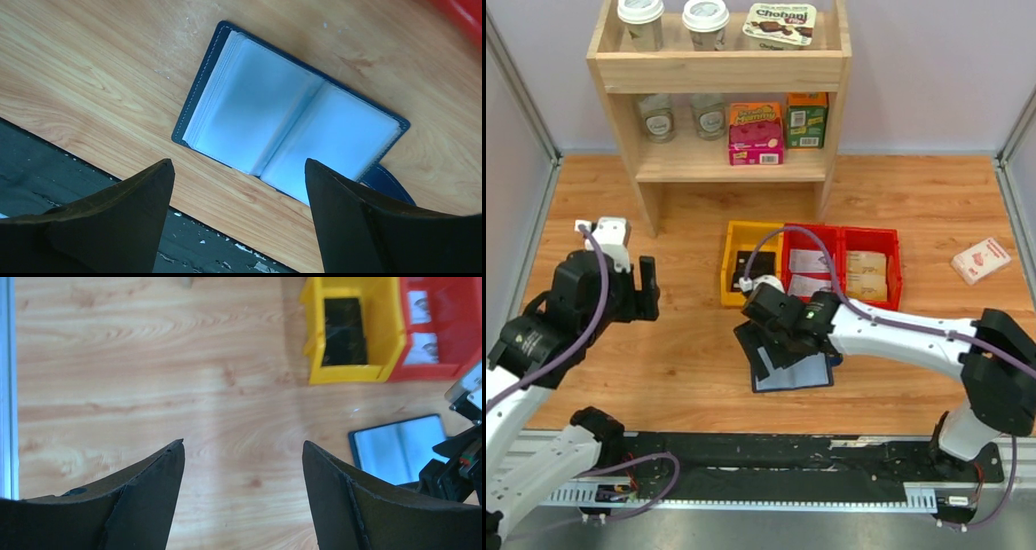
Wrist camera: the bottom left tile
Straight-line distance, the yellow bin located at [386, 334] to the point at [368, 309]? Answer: 7.1cm
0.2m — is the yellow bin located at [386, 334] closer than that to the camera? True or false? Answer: False
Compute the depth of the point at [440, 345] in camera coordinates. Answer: 39.9cm
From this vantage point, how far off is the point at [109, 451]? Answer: 36.5cm
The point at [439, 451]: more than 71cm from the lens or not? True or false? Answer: False
